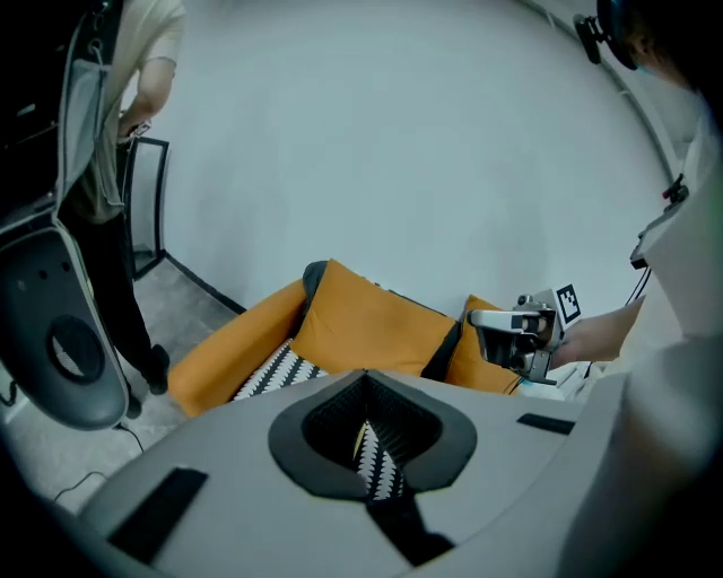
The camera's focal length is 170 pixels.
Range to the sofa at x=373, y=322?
The sofa at x=373, y=322 is at a depth of 554 mm.

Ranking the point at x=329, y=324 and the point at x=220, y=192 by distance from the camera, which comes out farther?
Of the point at x=329, y=324 and the point at x=220, y=192, the one sitting further away is the point at x=220, y=192.

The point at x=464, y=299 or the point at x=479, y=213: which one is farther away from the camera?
Comparing how far the point at x=464, y=299 and the point at x=479, y=213 are from the camera, the farther is the point at x=464, y=299.

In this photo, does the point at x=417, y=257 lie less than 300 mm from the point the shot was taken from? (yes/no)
No

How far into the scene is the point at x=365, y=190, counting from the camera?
In this image, the depth of the point at x=365, y=190 is roughly 640 mm.

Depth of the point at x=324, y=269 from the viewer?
The estimated depth of the point at x=324, y=269 from the camera is 655 mm.

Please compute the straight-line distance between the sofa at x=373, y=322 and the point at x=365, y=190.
The real-world distance between the sofa at x=373, y=322 and the point at x=365, y=190 is approximately 522 mm.

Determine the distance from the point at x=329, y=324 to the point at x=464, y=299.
The point at x=329, y=324 and the point at x=464, y=299 sit about 604 mm from each other.

